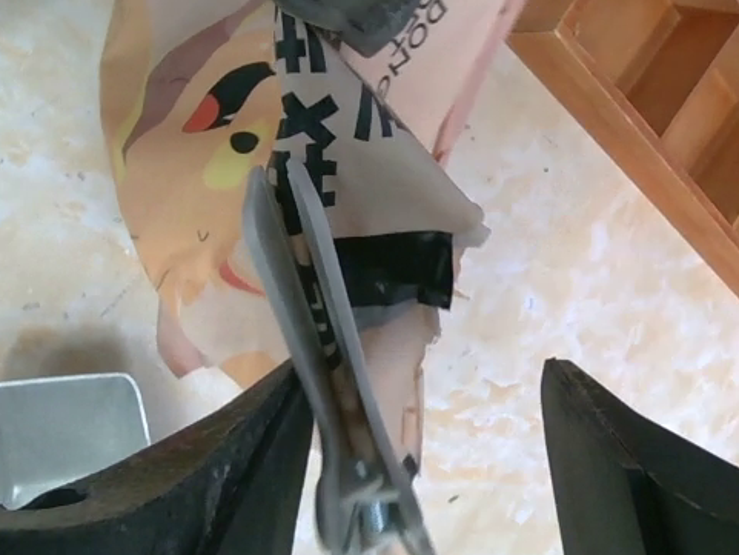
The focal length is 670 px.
Question: Please tell me the depth of the spot at [533, 408] as seen from the camera.
Answer: 41.1 centimeters.

Question: Please tell me the depth of the spot at [526, 400] as seen from the camera.
Answer: 40.7 centimeters.

Question: Please tell me the depth of the spot at [692, 97] as seen from the camera.
Answer: 32.5 centimeters.

Question: Please tell me the depth of the spot at [563, 43] as seen from the camera.
Answer: 29.0 centimeters.

Question: Please tell me the depth of the spot at [592, 317] as seen from the camera.
Answer: 40.8 centimeters.

Question: Please tell me the depth of the spot at [397, 56] as seen from the camera.
Answer: 19.0 centimeters.

Question: Is the spot at [278, 531] nearer than 6 centimeters to the camera or not?
Answer: Nope.

Question: What is the Euclidean distance between the spot at [526, 400] and the spot at [533, 408]?
Answer: 0.9 centimeters.

